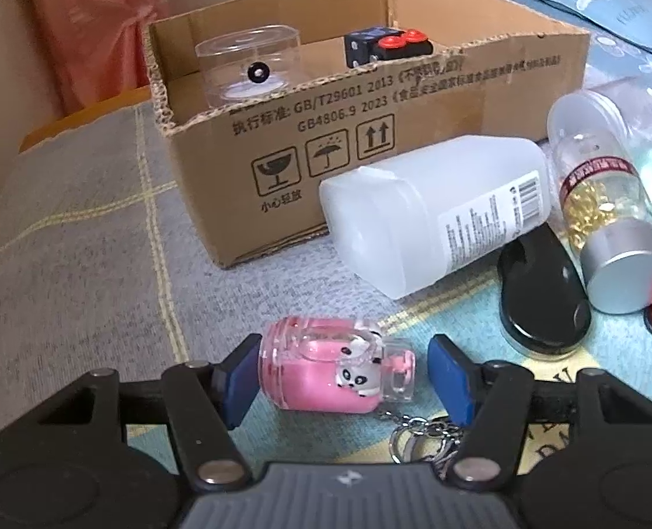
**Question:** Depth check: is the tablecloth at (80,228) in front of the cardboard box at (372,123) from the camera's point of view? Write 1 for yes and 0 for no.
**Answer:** 0

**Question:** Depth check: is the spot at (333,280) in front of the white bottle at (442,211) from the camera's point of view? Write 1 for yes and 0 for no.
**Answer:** 0

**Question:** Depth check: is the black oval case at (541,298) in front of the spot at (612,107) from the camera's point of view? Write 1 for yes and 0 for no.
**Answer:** 1

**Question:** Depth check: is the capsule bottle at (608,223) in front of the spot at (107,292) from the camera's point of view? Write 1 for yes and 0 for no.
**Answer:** 1

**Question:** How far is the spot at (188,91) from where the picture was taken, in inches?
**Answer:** 12.9 in

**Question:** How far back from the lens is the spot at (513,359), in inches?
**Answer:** 6.3 in

